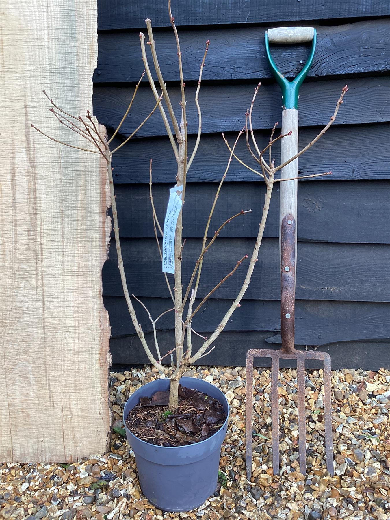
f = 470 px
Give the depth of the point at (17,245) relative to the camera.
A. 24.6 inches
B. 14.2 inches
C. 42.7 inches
C
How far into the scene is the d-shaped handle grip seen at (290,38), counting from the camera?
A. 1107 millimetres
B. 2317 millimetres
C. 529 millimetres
A
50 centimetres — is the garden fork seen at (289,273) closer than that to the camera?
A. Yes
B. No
B
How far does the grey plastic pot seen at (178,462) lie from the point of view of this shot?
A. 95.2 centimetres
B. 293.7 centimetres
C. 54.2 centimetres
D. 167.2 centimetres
A
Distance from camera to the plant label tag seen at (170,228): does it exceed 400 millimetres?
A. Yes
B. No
A
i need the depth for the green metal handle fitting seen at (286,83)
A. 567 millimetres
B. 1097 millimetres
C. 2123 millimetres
B
